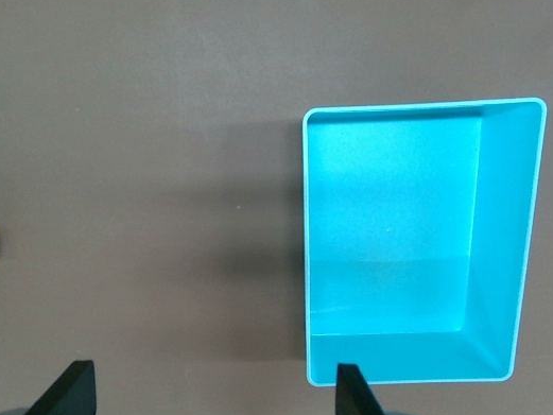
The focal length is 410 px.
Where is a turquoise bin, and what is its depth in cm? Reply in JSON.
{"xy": [419, 191], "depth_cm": 52.7}
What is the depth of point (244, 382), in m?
0.60
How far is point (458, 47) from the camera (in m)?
0.48
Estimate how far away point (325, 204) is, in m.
0.54
